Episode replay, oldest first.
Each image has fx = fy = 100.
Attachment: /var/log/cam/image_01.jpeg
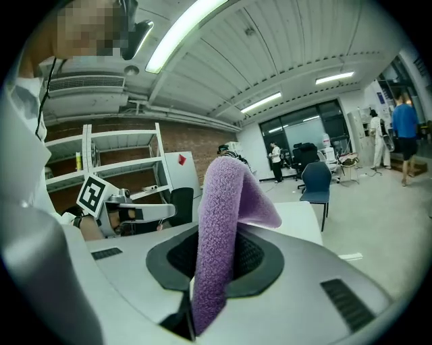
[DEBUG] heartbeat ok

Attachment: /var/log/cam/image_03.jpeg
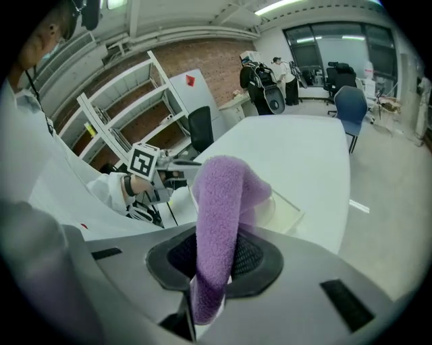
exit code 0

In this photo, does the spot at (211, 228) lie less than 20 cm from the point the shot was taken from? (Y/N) Y
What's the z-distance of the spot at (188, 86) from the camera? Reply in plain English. Maybe 119 cm.
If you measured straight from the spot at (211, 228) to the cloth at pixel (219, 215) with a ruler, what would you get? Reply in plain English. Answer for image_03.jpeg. Approximately 1 cm.
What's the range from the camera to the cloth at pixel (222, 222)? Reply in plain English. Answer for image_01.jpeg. The camera is 7 cm from the cloth at pixel (222, 222).
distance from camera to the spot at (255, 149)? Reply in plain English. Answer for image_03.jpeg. I'd say 41 cm.
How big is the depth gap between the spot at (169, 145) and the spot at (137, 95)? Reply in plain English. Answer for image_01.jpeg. Looks like 91 cm.
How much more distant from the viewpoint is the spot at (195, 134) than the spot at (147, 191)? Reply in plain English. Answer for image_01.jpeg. Just about 169 cm.
